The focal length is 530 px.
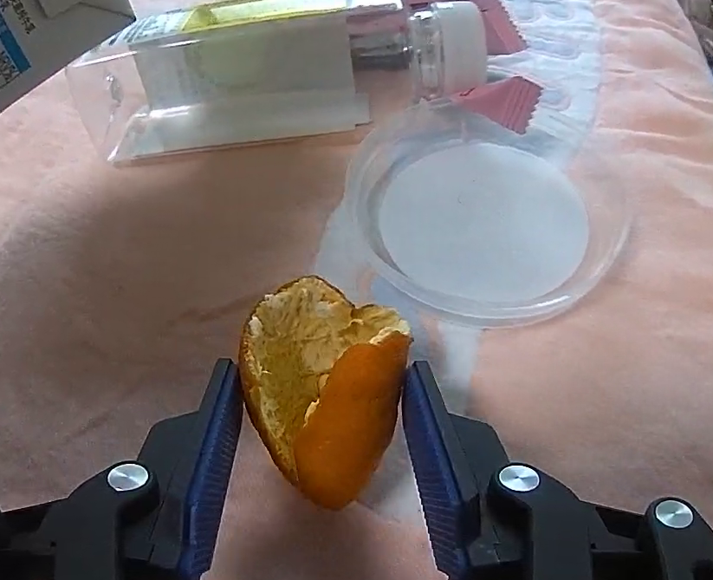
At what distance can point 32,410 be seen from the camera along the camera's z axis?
151mm

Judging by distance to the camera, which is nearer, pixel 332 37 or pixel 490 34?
pixel 332 37

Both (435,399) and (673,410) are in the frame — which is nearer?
(435,399)

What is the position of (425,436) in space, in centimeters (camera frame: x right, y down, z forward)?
(1.3, 2.7, 9.7)

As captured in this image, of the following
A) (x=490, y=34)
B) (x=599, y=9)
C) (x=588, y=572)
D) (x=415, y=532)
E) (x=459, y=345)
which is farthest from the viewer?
(x=599, y=9)

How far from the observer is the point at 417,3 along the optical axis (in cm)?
21.6

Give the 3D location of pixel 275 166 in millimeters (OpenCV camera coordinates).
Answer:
(-32, -48, 205)

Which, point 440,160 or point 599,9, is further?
point 599,9

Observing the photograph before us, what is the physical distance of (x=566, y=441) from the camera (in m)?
0.13

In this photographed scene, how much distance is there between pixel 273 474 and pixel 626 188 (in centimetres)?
15.6

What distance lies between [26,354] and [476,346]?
0.498 ft

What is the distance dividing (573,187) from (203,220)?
13.8cm

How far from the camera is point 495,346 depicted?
0.15 meters

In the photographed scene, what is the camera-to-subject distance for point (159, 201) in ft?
0.66

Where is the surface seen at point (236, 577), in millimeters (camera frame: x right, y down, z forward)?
(-29, 75, 121)

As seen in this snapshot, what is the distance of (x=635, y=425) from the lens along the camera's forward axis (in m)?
0.13

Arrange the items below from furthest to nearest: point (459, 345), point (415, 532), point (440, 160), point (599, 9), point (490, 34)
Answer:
1. point (599, 9)
2. point (490, 34)
3. point (440, 160)
4. point (459, 345)
5. point (415, 532)

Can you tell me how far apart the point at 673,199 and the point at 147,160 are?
0.707ft

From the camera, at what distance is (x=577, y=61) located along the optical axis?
0.23 meters

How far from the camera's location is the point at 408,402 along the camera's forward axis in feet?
0.38

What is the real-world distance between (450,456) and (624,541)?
1.30 inches

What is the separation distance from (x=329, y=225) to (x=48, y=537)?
140mm

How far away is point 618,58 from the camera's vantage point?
22.9 centimetres
